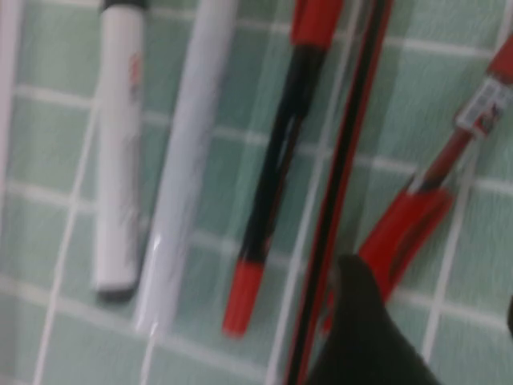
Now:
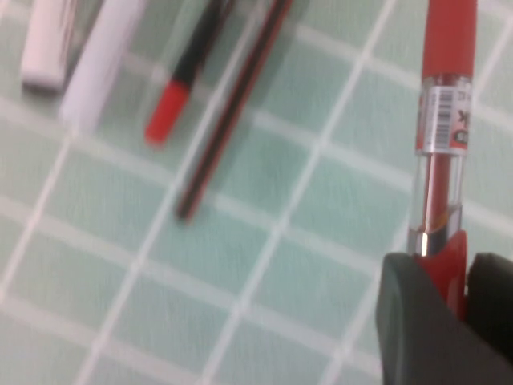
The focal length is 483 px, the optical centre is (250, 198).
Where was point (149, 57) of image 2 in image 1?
[217, 235]
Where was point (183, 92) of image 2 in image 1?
[257, 270]
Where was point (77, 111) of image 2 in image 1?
[152, 315]
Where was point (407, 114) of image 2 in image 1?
out of view
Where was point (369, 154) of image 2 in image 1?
out of view
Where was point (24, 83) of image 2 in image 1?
[98, 296]
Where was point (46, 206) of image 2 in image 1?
out of view
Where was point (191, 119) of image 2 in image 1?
[275, 295]
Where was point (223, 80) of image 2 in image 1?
[301, 245]
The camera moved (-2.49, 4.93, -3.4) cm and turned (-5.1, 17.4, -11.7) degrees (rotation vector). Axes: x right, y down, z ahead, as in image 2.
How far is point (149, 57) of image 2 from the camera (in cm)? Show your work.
In image 1: (217, 235)
Lens distortion: small
With the camera's turn undone = (217, 235) rotated by (5.1, -17.4, 11.7) degrees = (60, 169)
Disparity in y = 169 - 57 = 112 px
Pixels from centre = 169 - 198 = -29 px
Depth = (focal length * move down - pixels from centre * move ahead) / disparity = (483 * 4.93 - (-29) * (-3.4)) / 112 = (2381.19 - 98.6) / 112 = 2282.59 / 112 = 20.4 cm
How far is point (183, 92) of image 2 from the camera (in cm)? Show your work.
In image 1: (257, 270)
Lens distortion: small
With the camera's turn undone = (257, 270) rotated by (5.1, -17.4, 11.7) degrees = (97, 213)
Disparity in y = 213 - 92 = 121 px
Pixels from centre = 213 - 198 = 15 px
Depth = (focal length * move down - pixels from centre * move ahead) / disparity = (483 * 4.93 - 15 * (-3.4)) / 121 = (2381.19 - (-51)) / 121 = 2432.19 / 121 = 20.1 cm
